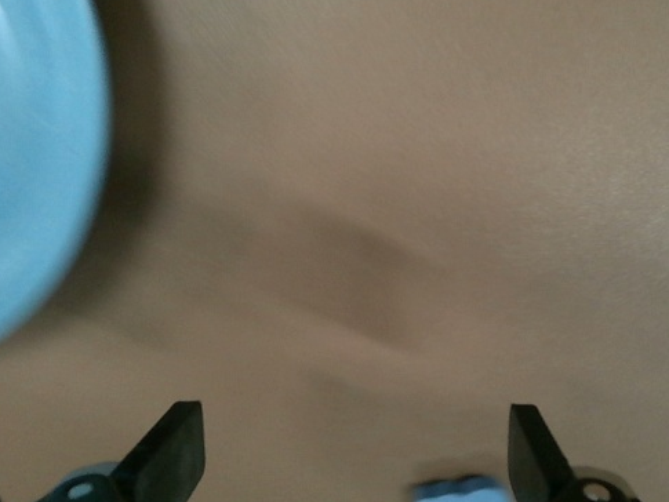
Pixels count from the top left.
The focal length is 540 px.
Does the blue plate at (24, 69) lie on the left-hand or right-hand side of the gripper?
left

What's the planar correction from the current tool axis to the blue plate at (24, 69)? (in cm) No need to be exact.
left 10 cm, then up 11 cm

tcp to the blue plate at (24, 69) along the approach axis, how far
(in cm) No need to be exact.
approximately 1 cm

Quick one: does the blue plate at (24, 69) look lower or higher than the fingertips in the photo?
higher

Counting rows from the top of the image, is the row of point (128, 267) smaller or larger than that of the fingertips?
smaller

